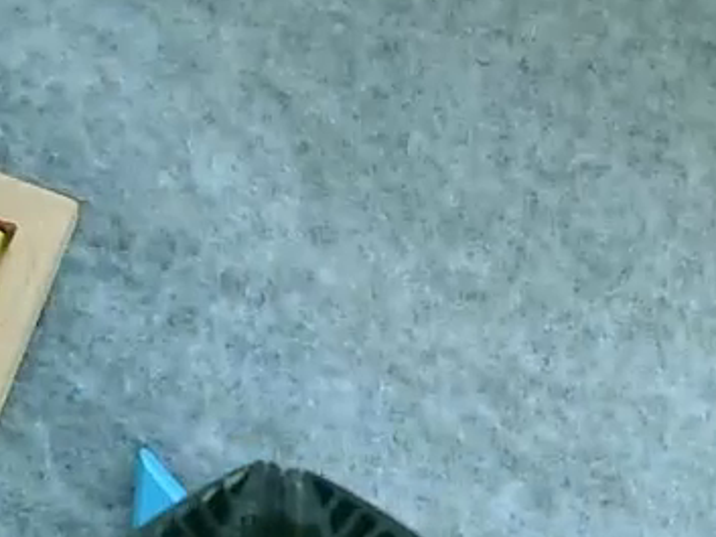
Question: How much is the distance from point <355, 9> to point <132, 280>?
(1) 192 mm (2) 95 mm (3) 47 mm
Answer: 2

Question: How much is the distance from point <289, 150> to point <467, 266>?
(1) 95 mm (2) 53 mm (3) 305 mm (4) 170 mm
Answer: 2

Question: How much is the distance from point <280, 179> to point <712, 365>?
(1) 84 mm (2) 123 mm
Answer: 2

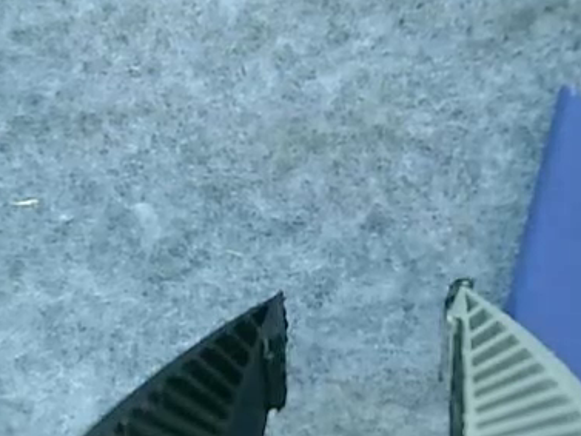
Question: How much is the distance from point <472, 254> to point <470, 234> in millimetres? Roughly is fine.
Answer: 4 mm.

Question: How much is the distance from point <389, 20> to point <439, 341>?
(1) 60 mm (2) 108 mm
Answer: 1

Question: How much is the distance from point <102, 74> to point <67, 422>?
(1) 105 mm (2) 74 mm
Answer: 2

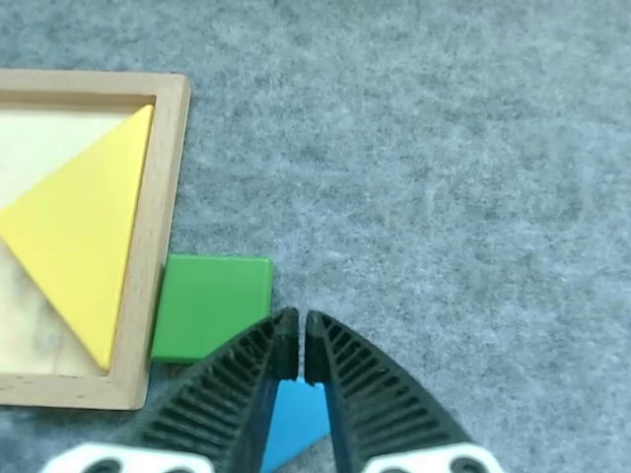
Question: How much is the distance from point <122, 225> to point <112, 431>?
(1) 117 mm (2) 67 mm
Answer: 2

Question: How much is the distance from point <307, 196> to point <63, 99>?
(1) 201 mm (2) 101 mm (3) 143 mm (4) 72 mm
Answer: 2

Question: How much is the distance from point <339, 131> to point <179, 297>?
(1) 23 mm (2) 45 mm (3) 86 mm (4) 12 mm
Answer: 3

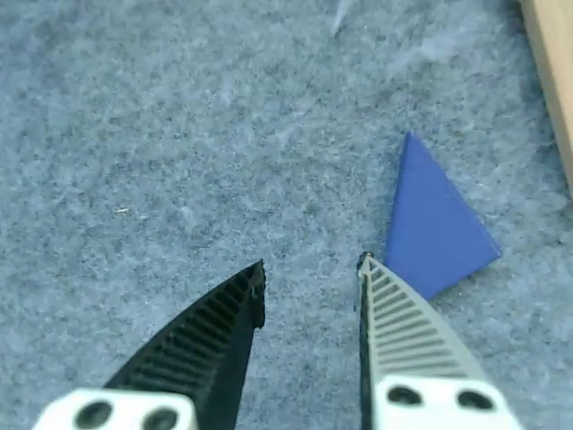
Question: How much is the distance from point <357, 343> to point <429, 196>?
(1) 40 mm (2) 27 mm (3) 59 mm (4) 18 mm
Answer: 3

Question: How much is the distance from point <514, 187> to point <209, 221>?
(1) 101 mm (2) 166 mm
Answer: 1

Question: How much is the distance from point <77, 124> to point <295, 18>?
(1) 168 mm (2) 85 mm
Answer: 2

